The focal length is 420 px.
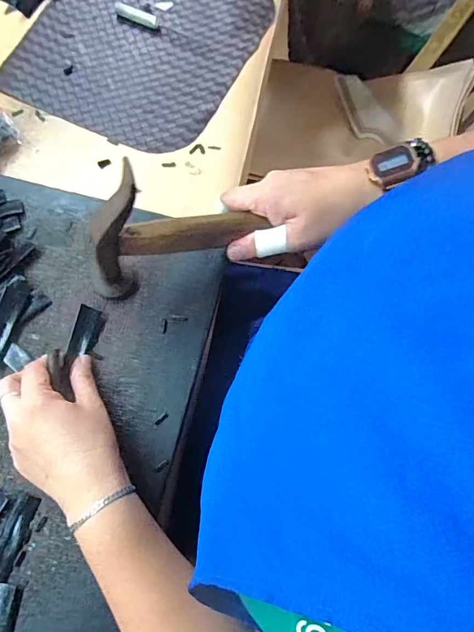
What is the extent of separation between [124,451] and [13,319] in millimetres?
158

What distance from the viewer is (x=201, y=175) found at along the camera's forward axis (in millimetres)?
476

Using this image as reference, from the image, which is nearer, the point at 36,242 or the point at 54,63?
the point at 36,242

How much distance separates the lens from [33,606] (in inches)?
11.44

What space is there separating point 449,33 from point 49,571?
1105mm

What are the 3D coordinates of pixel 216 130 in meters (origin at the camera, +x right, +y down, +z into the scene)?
(-0.026, -0.191, 0.493)

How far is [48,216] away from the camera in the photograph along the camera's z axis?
0.42 metres

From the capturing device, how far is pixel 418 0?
0.95 meters

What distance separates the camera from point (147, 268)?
0.40 metres

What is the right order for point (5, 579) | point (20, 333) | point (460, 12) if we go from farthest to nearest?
point (460, 12), point (20, 333), point (5, 579)

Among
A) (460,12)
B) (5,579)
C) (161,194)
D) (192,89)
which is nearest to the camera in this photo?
(5,579)

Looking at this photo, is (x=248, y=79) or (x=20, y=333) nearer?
(x=20, y=333)

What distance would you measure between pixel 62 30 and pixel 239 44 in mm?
203

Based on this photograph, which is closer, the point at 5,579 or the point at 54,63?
the point at 5,579

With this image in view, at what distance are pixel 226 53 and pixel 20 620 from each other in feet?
1.97

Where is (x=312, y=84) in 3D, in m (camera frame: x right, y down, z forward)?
(0.153, -0.479, 1.026)

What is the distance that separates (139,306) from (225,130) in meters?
0.23

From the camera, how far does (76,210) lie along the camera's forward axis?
42.5 cm

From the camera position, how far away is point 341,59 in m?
1.03

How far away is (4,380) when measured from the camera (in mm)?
321

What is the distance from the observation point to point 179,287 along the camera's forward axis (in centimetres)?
39.9

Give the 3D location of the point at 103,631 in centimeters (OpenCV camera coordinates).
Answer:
(-10.5, 24.8, 28.7)

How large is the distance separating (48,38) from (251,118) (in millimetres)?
250
